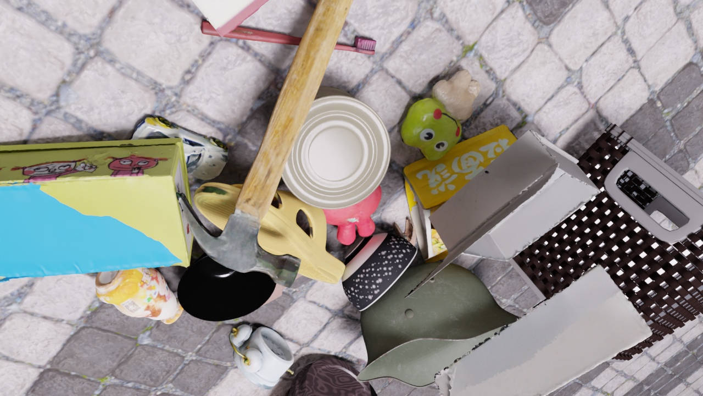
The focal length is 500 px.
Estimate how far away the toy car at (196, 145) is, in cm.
55.0
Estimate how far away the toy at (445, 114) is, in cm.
64.0
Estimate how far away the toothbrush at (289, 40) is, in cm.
52.9
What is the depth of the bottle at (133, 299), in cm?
62.0
